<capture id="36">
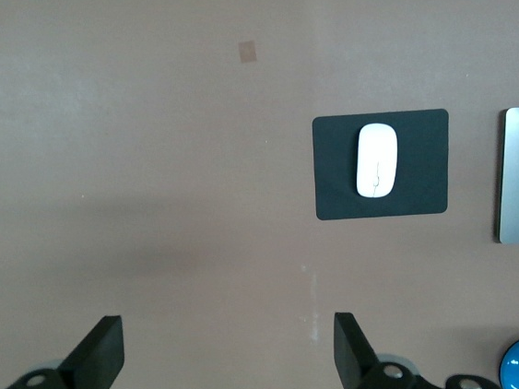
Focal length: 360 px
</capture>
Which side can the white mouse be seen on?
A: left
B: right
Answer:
B
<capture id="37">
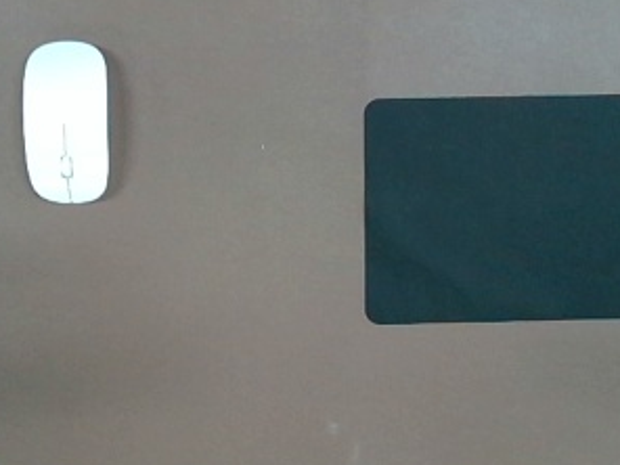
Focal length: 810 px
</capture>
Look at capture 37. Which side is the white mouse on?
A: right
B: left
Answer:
B
